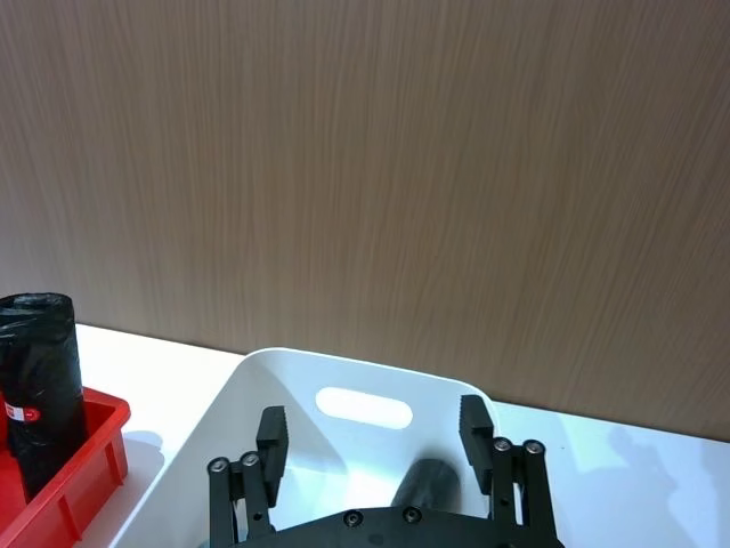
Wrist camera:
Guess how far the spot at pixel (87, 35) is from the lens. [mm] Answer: 388
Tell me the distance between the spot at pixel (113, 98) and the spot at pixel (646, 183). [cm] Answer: 47.3
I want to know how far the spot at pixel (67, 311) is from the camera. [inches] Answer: 11.8
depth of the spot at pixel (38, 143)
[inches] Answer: 17.5
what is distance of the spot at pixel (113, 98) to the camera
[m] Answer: 0.410
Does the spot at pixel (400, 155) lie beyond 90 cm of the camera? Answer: No
